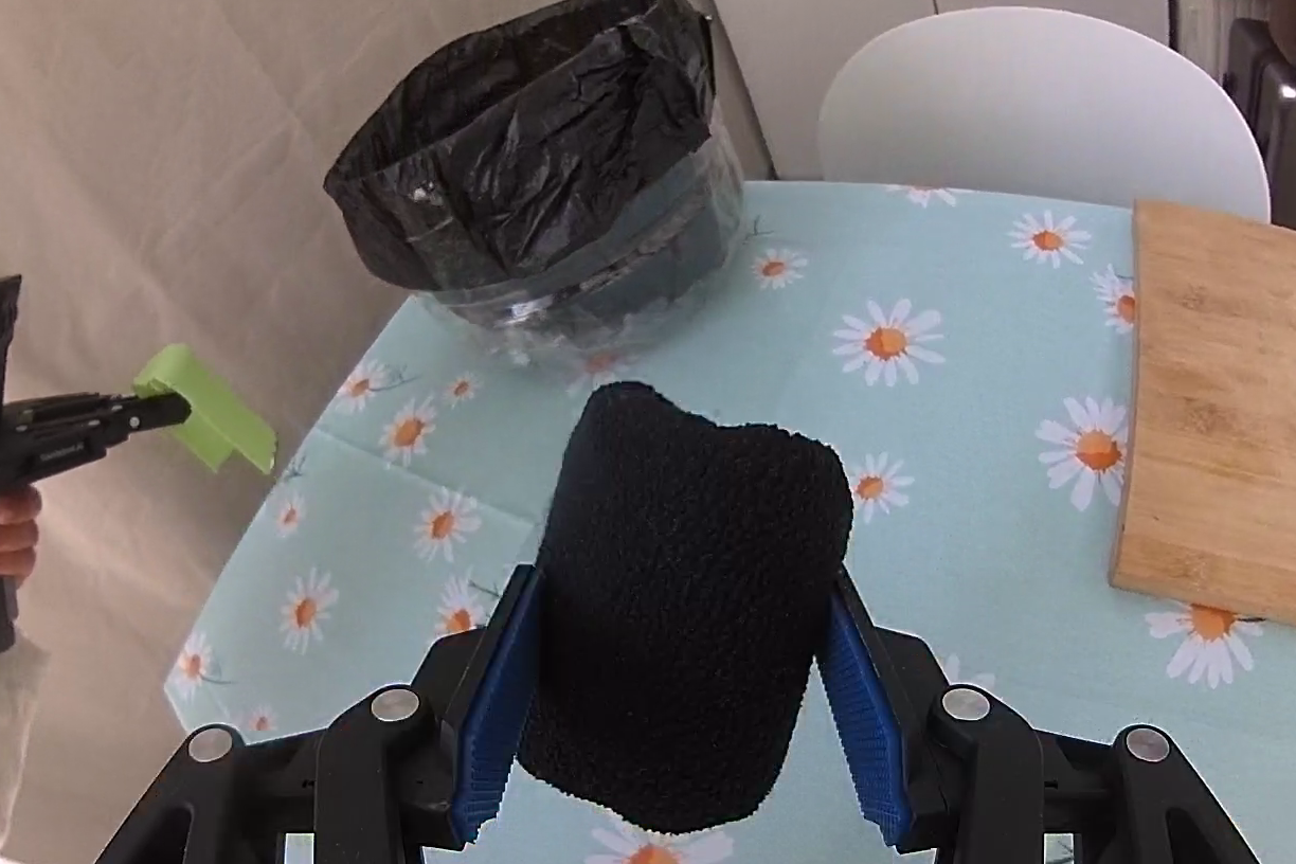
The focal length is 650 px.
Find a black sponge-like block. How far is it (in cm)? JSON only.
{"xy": [695, 583], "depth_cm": 9.6}
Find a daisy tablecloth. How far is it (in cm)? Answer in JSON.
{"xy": [970, 456], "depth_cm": 29.0}
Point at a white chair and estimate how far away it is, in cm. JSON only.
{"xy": [1044, 107], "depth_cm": 41.4}
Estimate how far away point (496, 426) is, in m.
0.43
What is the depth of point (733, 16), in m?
1.29
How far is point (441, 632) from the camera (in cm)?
34.5
